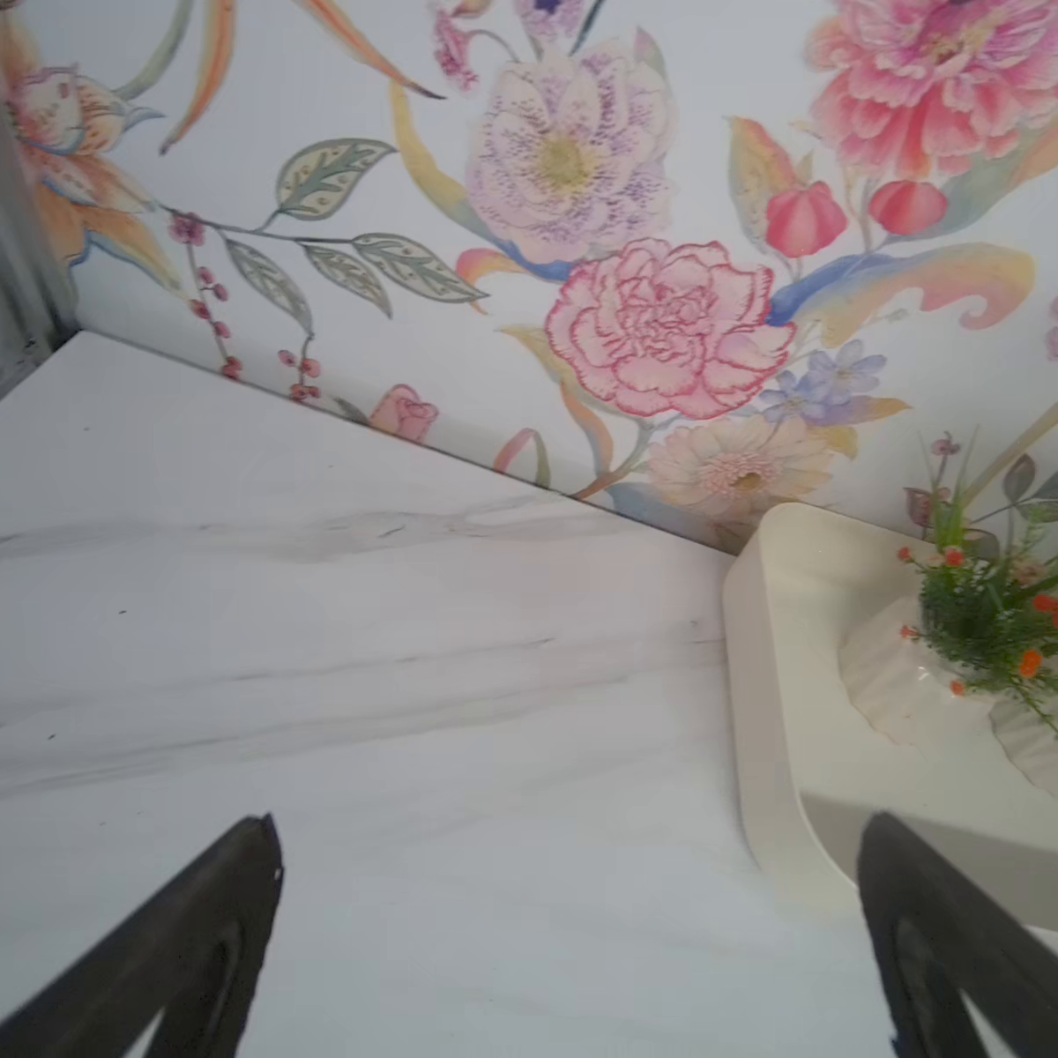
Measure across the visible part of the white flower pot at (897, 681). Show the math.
Real size ≈ 7.0 cm
Edges: (865, 717), (941, 659)
Size in pixels = √((941 − 865)² + (717 − 659)²) = 96 px
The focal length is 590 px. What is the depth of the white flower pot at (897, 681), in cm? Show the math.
Depth = focal length × real size ÷ size in pixels = 590 × 7.0 ÷ 96 = 43.0 cm
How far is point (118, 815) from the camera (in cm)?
28.7
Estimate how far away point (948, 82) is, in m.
0.281
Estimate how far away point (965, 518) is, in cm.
46.3
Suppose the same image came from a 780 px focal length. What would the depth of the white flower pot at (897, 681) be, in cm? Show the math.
Depth = focal length × real size ÷ size in pixels = 780 × 7.0 ÷ 96 = 56.9 cm
